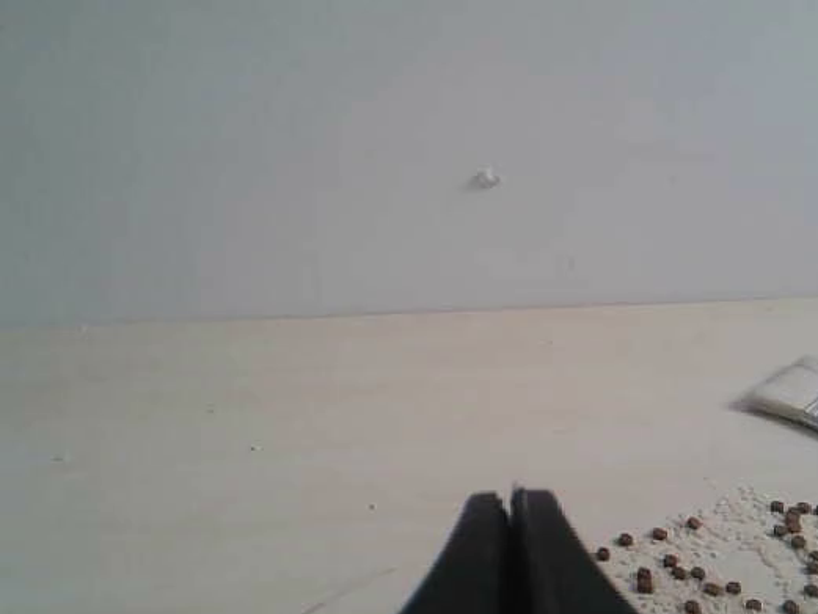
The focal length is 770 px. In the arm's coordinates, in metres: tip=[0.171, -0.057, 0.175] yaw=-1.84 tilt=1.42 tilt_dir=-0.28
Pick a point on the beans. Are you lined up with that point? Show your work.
Beans: pixel (812, 592)
Where the gripper would land if it went straight down: below the image
Gap right in the image: about 0.183 m
Gap up in the image: about 0.204 m
Image right, in the arm's axes = (cos(yaw), sin(yaw)) = (cos(-1.84), sin(-1.84)) = (-0.266, -0.964)
Image up, in the arm's axes = (-sin(yaw), cos(yaw)) = (0.964, -0.266)
Move = gap right * image right + gap up * image up = 0.183 * (-0.266, -0.964) + 0.204 * (0.964, -0.266) = (0.148, -0.231) m
Goal = tip + move = (0.171, -0.057) + (0.148, -0.231) = (0.319, -0.288) m
Length of the move = sqrt(0.148^2 + (-0.231)^2) = 0.274 m
Lined up (within 0.02 m)? 0.274 >= 0.02, so no
